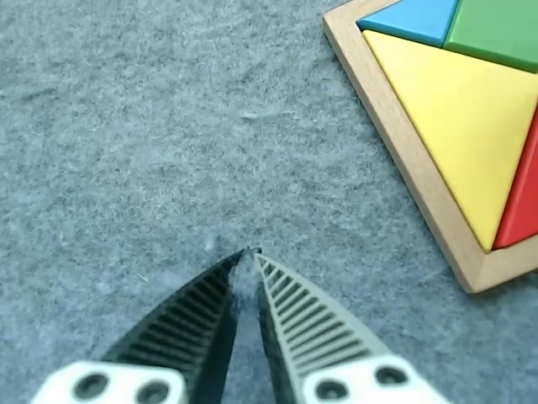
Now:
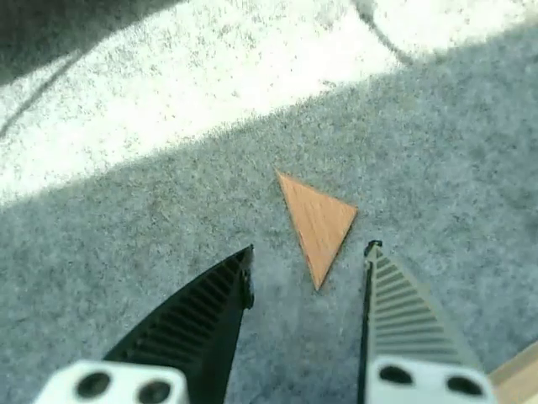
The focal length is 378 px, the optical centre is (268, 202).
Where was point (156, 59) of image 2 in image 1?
out of view
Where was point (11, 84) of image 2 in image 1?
out of view
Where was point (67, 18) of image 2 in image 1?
out of view
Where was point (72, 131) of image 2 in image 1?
out of view
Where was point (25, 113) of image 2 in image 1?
out of view
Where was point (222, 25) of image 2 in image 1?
out of view
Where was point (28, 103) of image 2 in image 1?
out of view
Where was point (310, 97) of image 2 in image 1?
out of view
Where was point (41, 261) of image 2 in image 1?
out of view
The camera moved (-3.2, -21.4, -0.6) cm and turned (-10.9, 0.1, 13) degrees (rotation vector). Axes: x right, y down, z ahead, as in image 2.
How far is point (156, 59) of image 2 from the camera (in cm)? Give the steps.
Same point in image 1: out of view, so can't triangulate
Depth ≈ 16.8 cm
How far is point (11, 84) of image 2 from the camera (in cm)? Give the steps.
Same point in image 1: out of view, so can't triangulate
Depth ≈ 18.1 cm
